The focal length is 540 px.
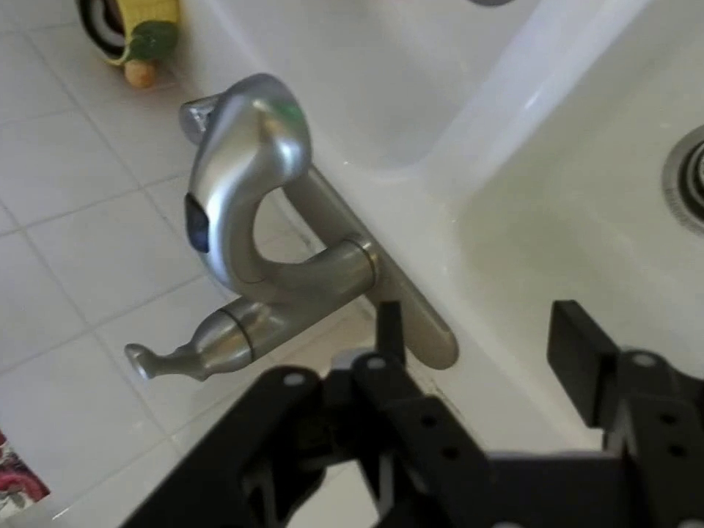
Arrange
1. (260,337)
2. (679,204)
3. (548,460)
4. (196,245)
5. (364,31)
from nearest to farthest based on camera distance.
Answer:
(548,460)
(196,245)
(260,337)
(679,204)
(364,31)

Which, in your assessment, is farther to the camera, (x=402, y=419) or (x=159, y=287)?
(x=159, y=287)

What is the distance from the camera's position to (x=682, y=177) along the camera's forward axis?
48.2cm

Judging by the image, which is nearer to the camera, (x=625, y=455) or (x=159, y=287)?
(x=625, y=455)

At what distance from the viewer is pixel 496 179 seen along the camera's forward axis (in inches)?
17.97

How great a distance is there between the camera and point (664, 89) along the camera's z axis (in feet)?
1.510

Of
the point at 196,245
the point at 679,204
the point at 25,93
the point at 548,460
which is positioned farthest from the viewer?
the point at 25,93

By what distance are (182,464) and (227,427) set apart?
0.011 meters

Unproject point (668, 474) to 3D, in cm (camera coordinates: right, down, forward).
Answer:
(4.8, 3.2, 7.9)

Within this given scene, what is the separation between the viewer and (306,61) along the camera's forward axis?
567 millimetres

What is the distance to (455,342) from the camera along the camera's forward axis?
503 mm

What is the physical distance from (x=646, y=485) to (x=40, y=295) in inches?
19.51

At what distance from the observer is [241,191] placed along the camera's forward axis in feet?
0.885

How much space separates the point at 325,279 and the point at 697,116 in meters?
0.352

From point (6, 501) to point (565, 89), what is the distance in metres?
0.444

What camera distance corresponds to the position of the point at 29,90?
0.559 meters

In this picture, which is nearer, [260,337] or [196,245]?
[196,245]

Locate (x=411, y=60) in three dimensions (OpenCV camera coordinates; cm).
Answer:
(6.9, -23.4, 61.7)

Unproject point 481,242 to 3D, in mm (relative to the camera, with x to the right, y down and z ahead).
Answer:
(127, -21, 522)

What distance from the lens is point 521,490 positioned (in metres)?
0.084

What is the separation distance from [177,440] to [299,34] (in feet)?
1.382

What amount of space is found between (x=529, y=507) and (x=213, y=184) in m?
0.224

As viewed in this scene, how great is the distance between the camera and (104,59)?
61.0cm
